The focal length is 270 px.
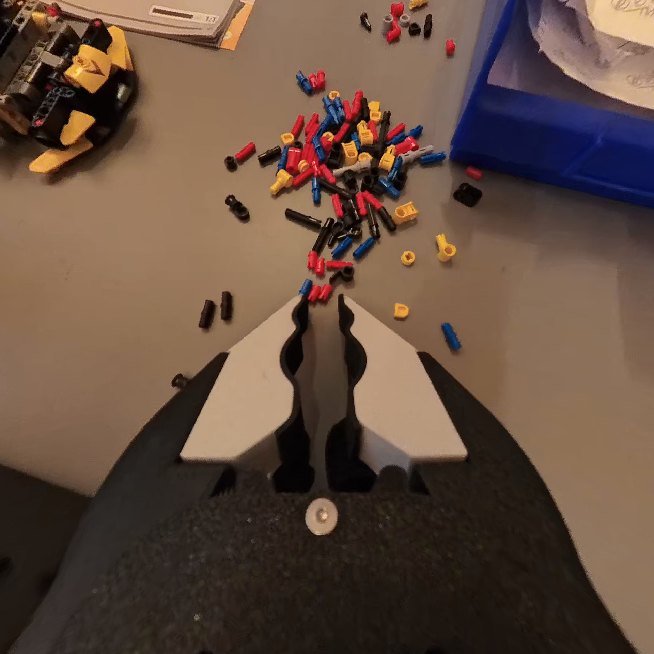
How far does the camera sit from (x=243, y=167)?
0.181 metres

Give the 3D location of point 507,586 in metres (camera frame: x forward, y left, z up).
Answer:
(0.042, -0.027, -0.039)

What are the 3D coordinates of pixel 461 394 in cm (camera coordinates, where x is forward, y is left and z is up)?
(7.9, -3.9, -1.9)

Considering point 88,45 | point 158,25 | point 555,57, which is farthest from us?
point 158,25

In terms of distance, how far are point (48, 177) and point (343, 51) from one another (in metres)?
0.222

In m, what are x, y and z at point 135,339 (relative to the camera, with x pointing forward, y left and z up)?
(0.156, 0.109, -0.007)

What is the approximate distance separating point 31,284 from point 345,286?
186mm

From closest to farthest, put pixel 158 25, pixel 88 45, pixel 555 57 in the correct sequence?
pixel 555 57
pixel 88 45
pixel 158 25

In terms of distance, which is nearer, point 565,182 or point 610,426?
point 610,426

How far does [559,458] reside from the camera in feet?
0.471

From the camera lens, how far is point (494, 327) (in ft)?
0.521

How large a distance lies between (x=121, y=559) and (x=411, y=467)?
0.183 feet

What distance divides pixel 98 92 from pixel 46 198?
0.250 feet

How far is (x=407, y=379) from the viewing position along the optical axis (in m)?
0.084

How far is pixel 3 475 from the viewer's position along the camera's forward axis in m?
0.133

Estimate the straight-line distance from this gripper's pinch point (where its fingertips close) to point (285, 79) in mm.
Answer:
171

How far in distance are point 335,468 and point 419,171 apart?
0.189 m

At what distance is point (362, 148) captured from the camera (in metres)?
0.181

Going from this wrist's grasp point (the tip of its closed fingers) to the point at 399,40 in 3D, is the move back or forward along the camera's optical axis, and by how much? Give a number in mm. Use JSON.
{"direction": "forward", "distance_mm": 53}

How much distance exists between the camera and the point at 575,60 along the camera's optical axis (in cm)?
13.4

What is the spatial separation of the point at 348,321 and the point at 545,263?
0.138 metres

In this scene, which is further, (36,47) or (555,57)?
(36,47)

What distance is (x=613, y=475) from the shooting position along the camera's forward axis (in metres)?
0.142

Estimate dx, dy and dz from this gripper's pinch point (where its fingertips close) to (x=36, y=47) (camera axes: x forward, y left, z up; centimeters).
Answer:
(2.4, 18.5, 16.4)

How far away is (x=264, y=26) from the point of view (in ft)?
0.682

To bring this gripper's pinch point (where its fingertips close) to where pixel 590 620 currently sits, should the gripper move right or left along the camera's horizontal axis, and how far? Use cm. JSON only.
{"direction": "right", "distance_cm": 4.0}

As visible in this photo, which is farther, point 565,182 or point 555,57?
point 565,182
